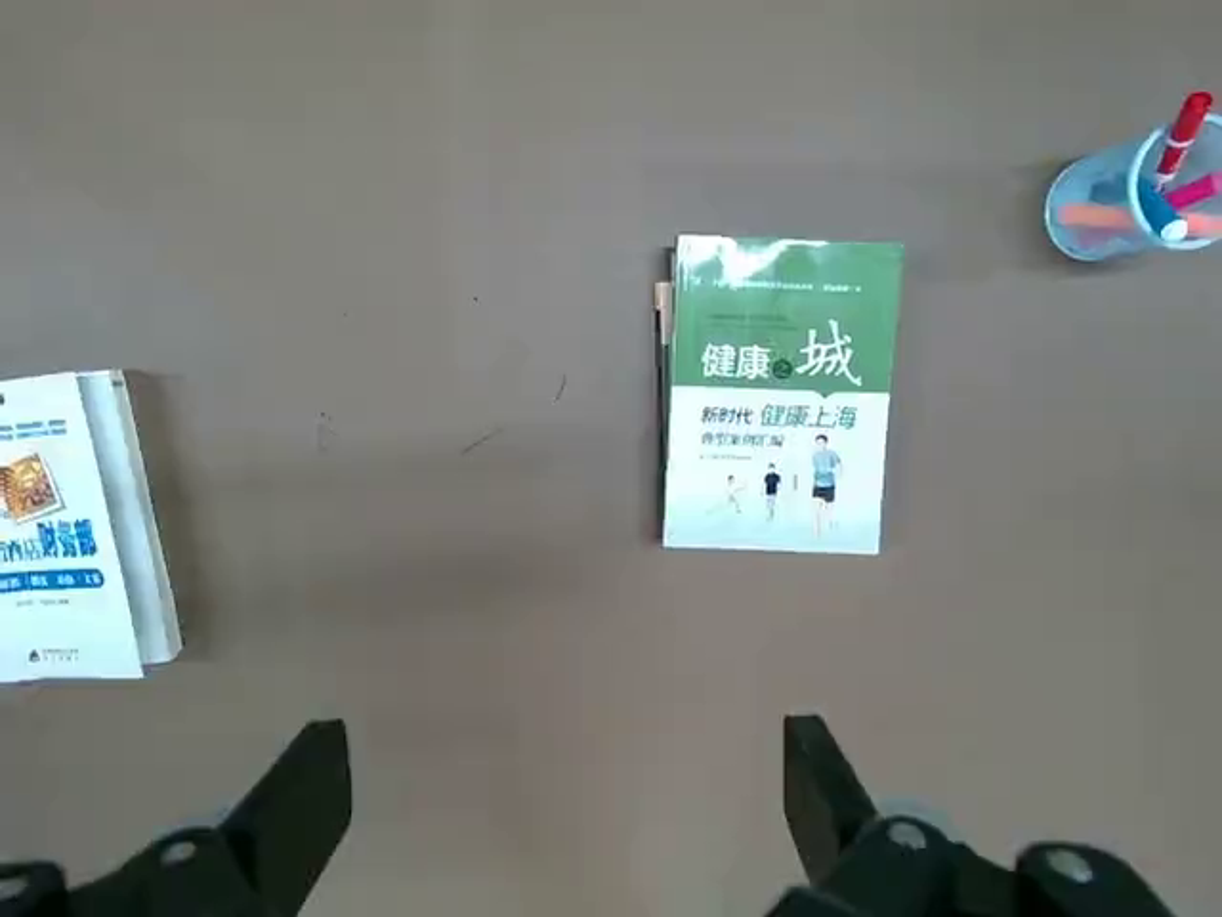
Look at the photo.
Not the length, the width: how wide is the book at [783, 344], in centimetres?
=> 17.0 centimetres
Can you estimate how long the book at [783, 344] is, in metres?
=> 0.238 metres
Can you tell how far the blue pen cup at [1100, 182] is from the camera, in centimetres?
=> 54.7 centimetres
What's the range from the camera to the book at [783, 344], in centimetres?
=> 56.3 centimetres
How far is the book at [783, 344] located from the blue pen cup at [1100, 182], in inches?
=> 10.4 inches
